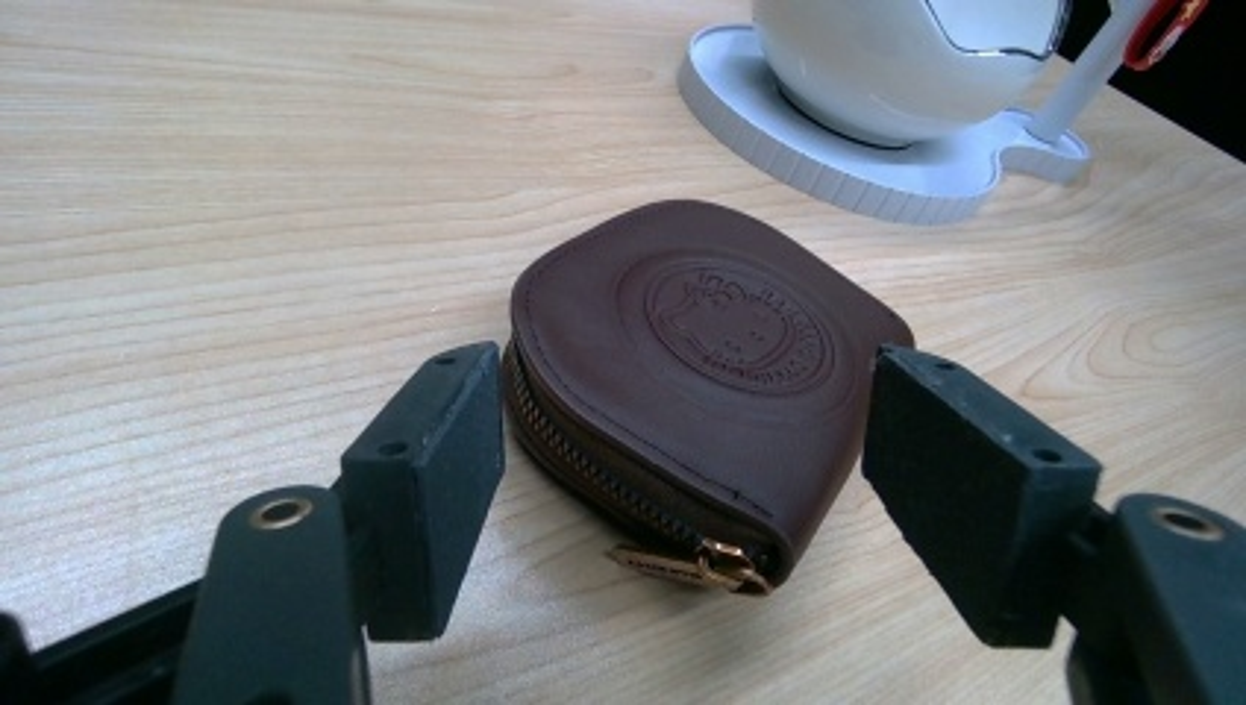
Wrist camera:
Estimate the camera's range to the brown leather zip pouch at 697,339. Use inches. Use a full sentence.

The estimated depth of the brown leather zip pouch at 697,339 from the camera is 5.9 in.

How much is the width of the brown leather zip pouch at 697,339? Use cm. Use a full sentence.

In reality, the brown leather zip pouch at 697,339 is 8.2 cm wide.

